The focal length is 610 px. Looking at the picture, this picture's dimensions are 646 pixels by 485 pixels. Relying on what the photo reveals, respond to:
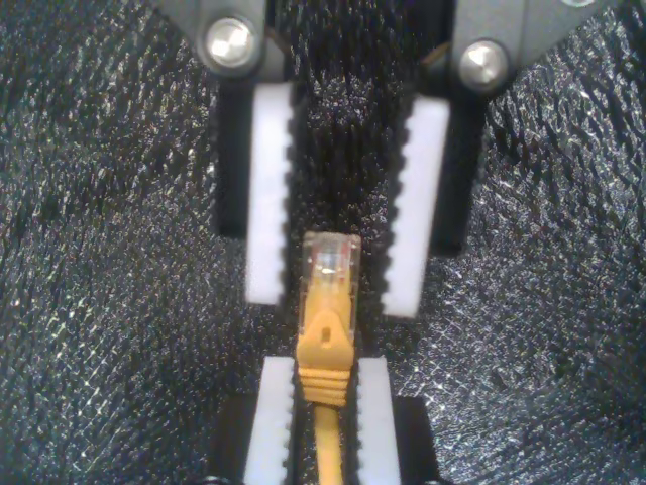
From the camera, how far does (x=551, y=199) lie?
1.253ft

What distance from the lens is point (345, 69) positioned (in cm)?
38.9

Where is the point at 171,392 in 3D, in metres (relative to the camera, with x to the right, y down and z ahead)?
(-0.103, 0.098, 0.398)

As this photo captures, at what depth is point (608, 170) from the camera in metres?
0.378

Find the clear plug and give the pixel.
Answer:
(331, 261)

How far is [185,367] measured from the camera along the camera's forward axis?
15.65 inches

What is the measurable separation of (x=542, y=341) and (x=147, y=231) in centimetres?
26.0

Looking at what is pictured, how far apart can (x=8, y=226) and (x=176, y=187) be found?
114 millimetres

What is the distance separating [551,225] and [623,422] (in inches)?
5.09

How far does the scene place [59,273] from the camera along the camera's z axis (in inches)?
15.84

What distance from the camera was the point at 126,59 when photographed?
0.397m

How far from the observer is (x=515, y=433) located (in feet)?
0.659

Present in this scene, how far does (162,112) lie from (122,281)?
11.1 centimetres

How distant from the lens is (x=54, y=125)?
1.319ft

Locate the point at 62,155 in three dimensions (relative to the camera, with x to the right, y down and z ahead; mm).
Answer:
(-174, -55, 402)
